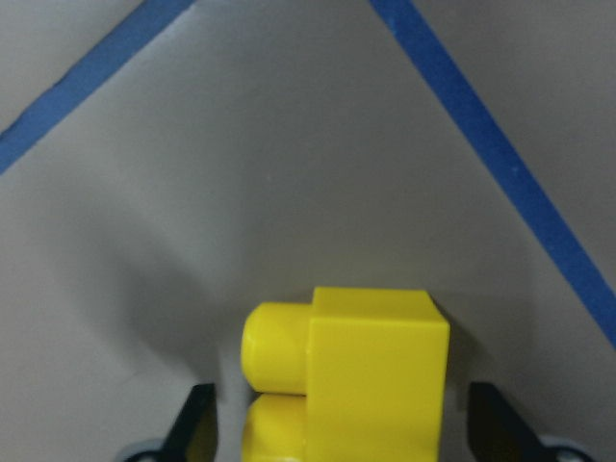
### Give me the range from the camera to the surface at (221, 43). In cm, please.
13.8 centimetres

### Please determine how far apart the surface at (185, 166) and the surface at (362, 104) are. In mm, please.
60 millimetres

